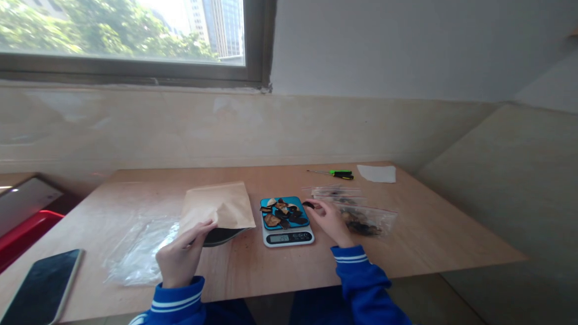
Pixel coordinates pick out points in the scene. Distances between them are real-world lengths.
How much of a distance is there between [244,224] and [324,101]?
1.747 feet

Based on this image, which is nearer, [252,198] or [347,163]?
[252,198]

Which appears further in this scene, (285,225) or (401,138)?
(401,138)

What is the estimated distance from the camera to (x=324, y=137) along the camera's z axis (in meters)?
0.65

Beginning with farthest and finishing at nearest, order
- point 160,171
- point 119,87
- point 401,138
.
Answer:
1. point 401,138
2. point 160,171
3. point 119,87

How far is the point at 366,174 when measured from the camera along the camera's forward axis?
2.357ft

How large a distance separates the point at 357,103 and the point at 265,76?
322 millimetres

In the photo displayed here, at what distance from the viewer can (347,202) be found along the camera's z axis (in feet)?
1.68

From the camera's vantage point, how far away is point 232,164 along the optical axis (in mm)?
656

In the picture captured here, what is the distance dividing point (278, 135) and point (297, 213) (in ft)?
1.20

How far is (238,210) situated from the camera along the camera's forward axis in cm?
37.3

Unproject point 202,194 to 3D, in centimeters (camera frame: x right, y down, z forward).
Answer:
(-25.2, 12.3, 43.1)

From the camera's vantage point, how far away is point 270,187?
1.921ft

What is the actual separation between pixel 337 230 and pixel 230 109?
52.8 centimetres

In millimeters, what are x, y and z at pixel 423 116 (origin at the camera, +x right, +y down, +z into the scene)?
(505, -233, 677)

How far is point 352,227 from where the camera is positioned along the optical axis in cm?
45.6

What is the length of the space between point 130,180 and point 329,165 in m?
0.81

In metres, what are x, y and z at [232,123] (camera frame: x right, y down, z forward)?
(-0.194, -0.178, 0.524)

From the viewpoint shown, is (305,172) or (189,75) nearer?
(189,75)

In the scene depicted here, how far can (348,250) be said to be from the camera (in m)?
0.33

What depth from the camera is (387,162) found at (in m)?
0.81

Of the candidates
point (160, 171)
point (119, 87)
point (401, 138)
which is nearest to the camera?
point (119, 87)

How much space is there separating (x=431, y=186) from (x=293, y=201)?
74.1 centimetres
